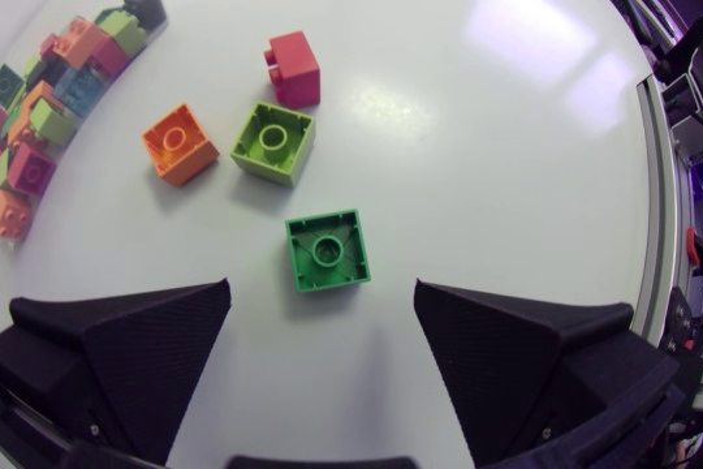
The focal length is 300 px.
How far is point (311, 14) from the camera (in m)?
0.182
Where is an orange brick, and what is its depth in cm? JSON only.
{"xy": [181, 149], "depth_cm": 13.8}
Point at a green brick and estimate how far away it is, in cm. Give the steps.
Position in the image: (326, 246)
Endpoints: (291, 257), (363, 244)
Size in the image = √((363 − 291)² + (257 − 244)²) = 73 px
True size ≈ 3.2 cm
Distance from the camera = focal length × true size ÷ size in the image = 300 × 3.2 ÷ 73 = 13.2 cm
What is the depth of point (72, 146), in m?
0.162
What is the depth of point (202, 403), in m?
0.127
